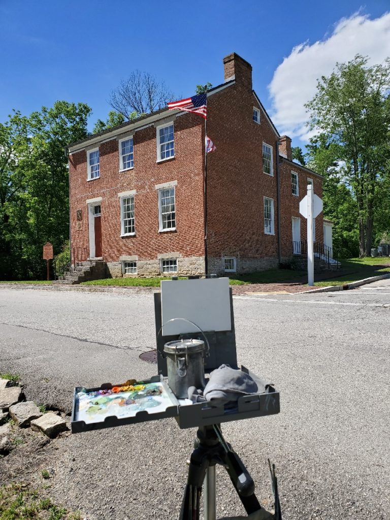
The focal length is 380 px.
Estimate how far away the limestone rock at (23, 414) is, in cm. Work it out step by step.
Edge pixels: (13, 420), (35, 403)
Physical span ≈ 25.2 cm
Span in pixels = √((35 - 13)² + (420 - 403)²) = 28 px
Depth = focal length × physical span / span in pixels = 380 × 25.2 / 28 = 342.0 cm
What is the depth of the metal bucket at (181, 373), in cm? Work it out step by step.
Edge pixels: (184, 339), (184, 399)
Physical span ≈ 27.0 cm
Span in pixels = 399 - 339 = 60 px
Depth = focal length × physical span / span in pixels = 380 × 27.0 / 60 = 171.0 cm
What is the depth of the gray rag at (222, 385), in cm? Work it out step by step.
Edge pixels: (188, 399), (255, 377)
Physical span ≈ 29.3 cm
Span in pixels = √((255 - 188)² + (399 - 377)²) = 71 px
Depth = focal length × physical span / span in pixels = 380 × 29.3 / 71 = 156.8 cm
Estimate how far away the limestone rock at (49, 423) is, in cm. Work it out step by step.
Edge pixels: (34, 429), (59, 415)
Physical span ≈ 24.1 cm
Span in pixels = √((59 - 34)² + (429 - 415)²) = 29 px
Depth = focal length × physical span / span in pixels = 380 × 24.1 / 29 = 315.8 cm
